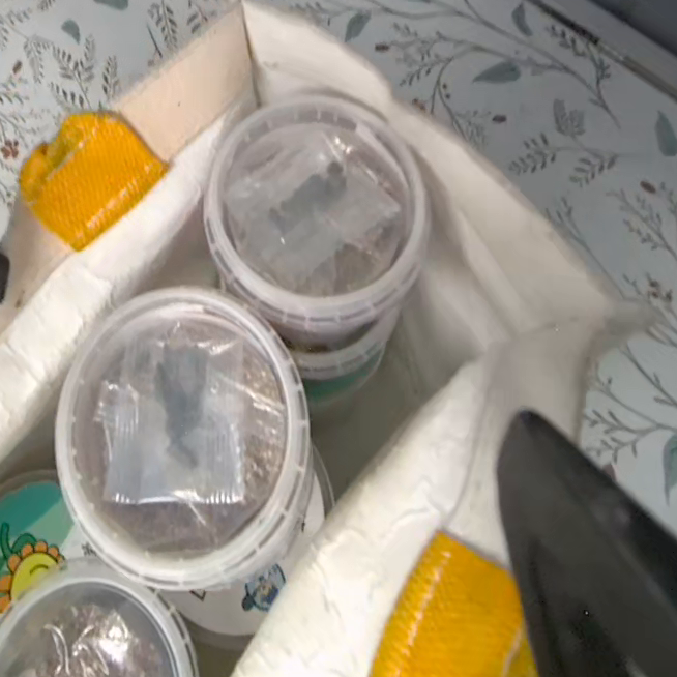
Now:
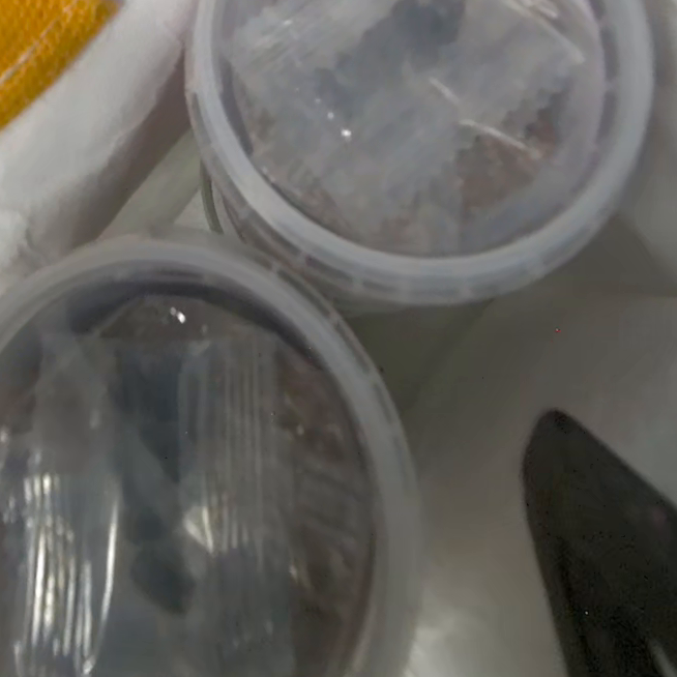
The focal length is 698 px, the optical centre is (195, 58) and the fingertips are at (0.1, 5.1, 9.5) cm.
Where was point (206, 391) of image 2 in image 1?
[207, 366]
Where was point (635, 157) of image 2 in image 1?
[416, 254]
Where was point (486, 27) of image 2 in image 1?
[355, 192]
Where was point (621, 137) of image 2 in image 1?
[410, 244]
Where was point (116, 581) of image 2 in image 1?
[161, 453]
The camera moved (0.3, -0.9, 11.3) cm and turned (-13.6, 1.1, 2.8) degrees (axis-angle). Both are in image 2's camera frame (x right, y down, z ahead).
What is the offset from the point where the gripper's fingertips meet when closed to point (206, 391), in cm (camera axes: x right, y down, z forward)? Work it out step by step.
Match in image 1: (207, 366)
Lens distortion: small, but non-square pixels can throw off triangulation
Estimated depth ≈ 9.3 cm
Right of the camera ≈ 0.1 cm
Down from the camera ≈ 4.2 cm
Offset = (right, down, depth) - fingertips = (0.1, 4.2, 9.3) - (0.1, 5.1, 9.5) = (0.0, -0.9, -0.2) cm
Between the fingers? yes
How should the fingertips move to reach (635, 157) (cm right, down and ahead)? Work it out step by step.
Match in image 1: (416, 254)
Lens distortion: small
With the camera's turn undone = (416, 254) rotated by (13.6, -1.1, -2.8) degrees = (399, 73)
Shift in x = 399 - 635 = -236 px
Pixels from centre = 399 - 195 = 204 px
Depth = (focal length * move right - pixels from centre * move ahead) / shift = (698 * 0.3 - 204 * 11.3) / (-236) = (209.4 - 2305.2) / (-236) = -2095.8 / (-236) = 8.9 cm
Right of the camera = (x - centre x) * depth / focal length = (635 - 195) * 8.9 / 698 = 5.6 cm
Down from the camera = (y - centre y) * depth / focal length = (157 - 58) * 8.9 / 698 = 1.3 cm
Offset = (right, down, depth) - fingertips = (5.6, 1.3, 8.9) - (0.1, 5.1, 9.5) = (5.5, -3.8, -0.6) cm
Between the fingers? no
